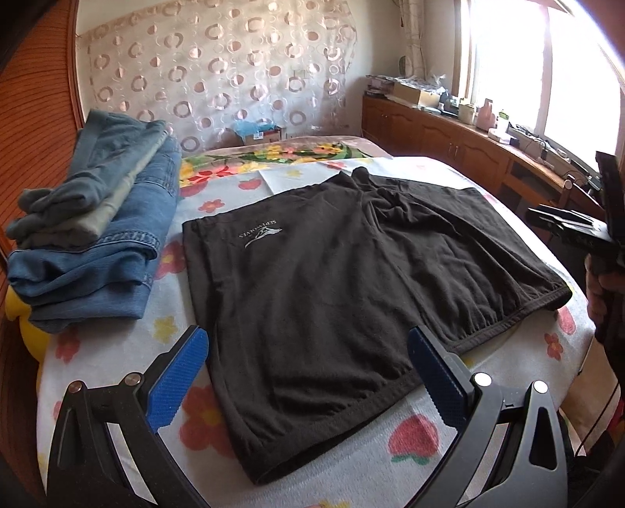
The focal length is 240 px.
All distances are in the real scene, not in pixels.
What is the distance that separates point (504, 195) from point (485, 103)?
66.8cm

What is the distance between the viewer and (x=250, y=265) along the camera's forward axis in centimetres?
20.2

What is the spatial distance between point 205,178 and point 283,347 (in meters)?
1.006

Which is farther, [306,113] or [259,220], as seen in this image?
[306,113]

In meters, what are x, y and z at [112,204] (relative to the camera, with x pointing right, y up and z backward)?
(-0.157, 0.048, -0.145)

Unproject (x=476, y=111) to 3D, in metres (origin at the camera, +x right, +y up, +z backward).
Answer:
(1.180, 1.053, -1.112)

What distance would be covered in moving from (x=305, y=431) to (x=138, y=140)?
0.320 metres

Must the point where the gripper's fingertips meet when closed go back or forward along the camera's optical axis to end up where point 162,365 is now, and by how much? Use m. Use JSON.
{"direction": "back", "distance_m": 0.058}

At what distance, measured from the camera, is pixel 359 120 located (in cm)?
188.3

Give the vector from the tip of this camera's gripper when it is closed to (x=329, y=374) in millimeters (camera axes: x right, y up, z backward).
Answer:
(14, -32, -4)

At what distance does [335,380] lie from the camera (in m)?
0.132

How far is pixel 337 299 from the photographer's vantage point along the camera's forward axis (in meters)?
0.175

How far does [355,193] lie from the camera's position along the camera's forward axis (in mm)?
281

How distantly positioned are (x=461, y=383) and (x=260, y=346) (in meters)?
0.121

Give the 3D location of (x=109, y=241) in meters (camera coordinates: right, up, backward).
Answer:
(-0.150, 0.017, -0.139)

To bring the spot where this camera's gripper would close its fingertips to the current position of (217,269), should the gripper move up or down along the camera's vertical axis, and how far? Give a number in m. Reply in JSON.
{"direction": "up", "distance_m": 0.030}

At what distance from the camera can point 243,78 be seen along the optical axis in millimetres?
1389

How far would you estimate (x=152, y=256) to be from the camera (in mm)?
176

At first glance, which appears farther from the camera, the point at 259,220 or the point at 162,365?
the point at 259,220

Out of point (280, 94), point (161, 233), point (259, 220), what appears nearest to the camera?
point (161, 233)

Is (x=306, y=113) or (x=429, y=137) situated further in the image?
(x=306, y=113)

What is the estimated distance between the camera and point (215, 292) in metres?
0.183

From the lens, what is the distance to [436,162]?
1.380ft

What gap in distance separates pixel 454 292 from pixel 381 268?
0.226 ft

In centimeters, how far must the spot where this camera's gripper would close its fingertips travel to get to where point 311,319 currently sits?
3.4

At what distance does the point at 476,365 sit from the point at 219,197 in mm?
341

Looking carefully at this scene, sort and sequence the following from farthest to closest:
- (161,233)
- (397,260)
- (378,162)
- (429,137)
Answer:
(429,137), (378,162), (397,260), (161,233)
